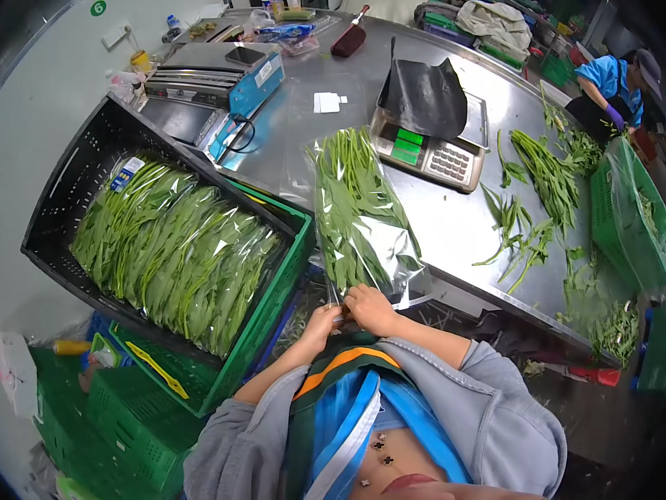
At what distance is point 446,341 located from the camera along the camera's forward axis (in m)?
0.389

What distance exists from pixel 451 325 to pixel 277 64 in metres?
1.595

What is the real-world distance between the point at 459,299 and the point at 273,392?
0.894m

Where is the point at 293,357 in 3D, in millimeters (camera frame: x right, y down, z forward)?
(-68, 188, 416)

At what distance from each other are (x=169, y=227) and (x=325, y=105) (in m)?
0.619

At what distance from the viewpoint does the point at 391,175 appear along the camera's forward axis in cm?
67.5

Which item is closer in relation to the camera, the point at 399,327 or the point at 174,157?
the point at 399,327

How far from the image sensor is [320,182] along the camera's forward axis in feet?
1.955

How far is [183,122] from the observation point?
2.109 feet

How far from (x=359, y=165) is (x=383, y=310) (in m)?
0.393

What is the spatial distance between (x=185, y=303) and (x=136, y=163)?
0.370 m

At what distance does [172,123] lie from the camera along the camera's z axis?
64.8 centimetres

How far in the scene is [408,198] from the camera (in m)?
0.675

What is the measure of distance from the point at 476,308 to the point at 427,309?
0.470m

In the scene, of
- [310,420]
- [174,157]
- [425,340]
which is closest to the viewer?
[310,420]

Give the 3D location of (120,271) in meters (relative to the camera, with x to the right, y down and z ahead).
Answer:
(-0.506, 0.057, 0.455)

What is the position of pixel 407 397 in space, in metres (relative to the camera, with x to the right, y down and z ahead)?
(0.090, 0.176, 0.262)

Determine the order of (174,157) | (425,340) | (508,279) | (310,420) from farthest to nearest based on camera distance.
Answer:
1. (508,279)
2. (174,157)
3. (425,340)
4. (310,420)

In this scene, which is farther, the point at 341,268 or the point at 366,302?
the point at 341,268

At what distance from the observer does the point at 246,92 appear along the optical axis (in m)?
0.656

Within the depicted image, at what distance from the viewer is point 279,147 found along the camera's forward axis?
2.465ft

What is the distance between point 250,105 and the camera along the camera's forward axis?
0.711 meters

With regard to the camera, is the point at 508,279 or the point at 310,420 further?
the point at 508,279
